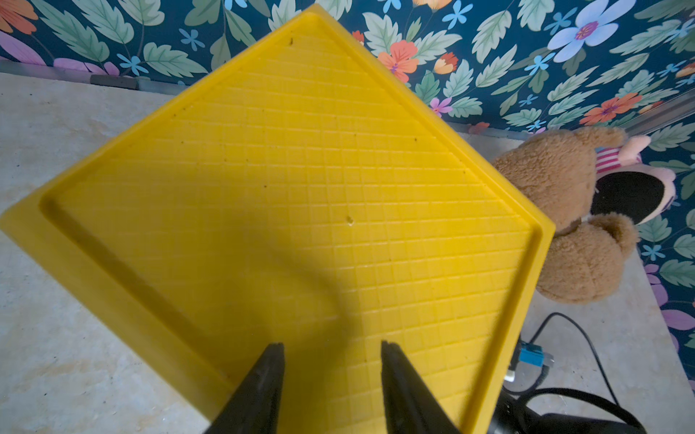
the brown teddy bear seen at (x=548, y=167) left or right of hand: right
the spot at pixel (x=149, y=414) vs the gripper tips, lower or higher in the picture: lower
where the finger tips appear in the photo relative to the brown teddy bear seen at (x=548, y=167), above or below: below
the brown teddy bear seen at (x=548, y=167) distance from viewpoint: 13 inches
